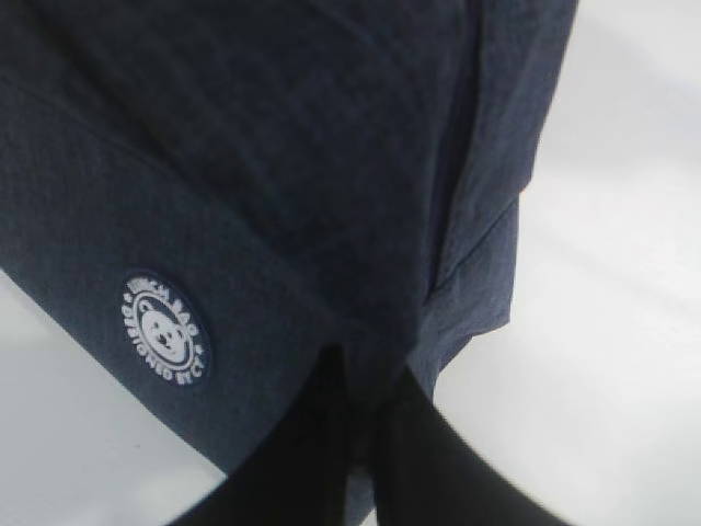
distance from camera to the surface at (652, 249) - 288 millimeters.
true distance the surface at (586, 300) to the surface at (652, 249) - 50 millimeters.
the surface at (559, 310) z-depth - 272 millimeters.
